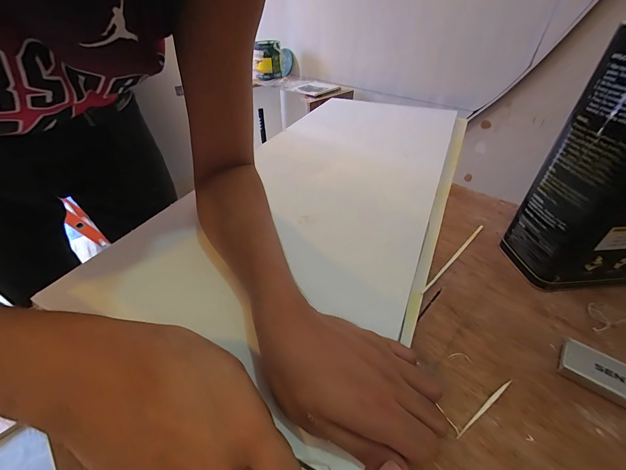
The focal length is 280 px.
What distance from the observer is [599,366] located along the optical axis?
0.802ft

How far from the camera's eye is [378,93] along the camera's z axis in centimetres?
145.1

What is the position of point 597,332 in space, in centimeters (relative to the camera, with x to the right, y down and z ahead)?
(28.0, 9.6, 27.8)

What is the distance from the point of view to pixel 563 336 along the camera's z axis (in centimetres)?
27.8

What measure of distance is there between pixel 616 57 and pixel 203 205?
1.349 ft

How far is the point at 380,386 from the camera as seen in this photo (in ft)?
0.644

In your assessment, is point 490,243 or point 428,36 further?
point 428,36

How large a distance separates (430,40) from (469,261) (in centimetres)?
126.4

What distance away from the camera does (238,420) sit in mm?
160

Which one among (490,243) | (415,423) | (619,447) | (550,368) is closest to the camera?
(415,423)

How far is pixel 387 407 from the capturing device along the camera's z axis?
0.188 metres

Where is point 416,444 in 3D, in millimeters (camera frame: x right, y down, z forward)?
(66, 133, 179)

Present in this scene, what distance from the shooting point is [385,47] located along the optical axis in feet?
4.349

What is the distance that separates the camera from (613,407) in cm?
23.0

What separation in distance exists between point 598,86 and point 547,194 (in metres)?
0.098

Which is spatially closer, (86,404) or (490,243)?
(86,404)

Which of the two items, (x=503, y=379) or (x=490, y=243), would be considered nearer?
(x=503, y=379)

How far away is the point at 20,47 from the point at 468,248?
48.9cm

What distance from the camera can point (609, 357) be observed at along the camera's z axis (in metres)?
0.248

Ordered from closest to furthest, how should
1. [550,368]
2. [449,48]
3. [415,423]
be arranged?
1. [415,423]
2. [550,368]
3. [449,48]

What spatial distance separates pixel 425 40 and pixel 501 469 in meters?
1.488

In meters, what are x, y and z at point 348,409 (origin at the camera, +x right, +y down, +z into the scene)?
(0.023, 0.114, 0.184)

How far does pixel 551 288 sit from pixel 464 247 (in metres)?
0.099
